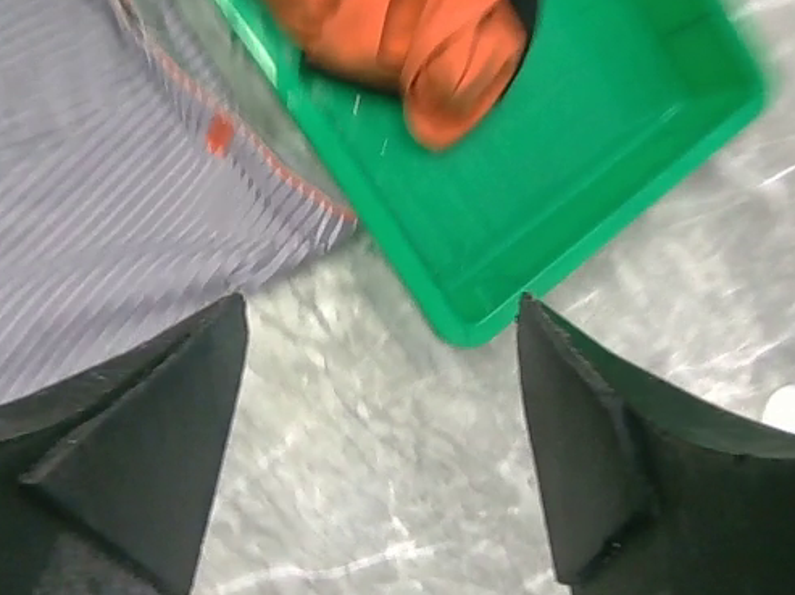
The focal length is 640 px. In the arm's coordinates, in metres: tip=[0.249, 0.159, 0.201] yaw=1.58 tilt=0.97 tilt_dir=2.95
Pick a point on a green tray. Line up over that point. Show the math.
Green tray: at (599, 123)
Where the gripper would land: (292, 290)
Error right in the image: about 0.185 m
Error up in the image: about 0.100 m
Image right, in the arm's axes = (cos(yaw), sin(yaw)) = (cos(1.58), sin(1.58)) = (-0.009, 1.000)
Image up, in the arm's axes = (-sin(yaw), cos(yaw)) = (-1.000, -0.009)
Move = error right * image right + error up * image up = 0.185 * (-0.009, 1.000) + 0.100 * (-1.000, -0.009) = (-0.102, 0.184) m
Goal = tip + move = (0.249, 0.159) + (-0.102, 0.184) = (0.147, 0.343) m
Length of the move = sqrt((-0.102)^2 + 0.184^2) = 0.210 m
Lined up to begin with (within 0.02 m)? 0.210 >= 0.02, so no
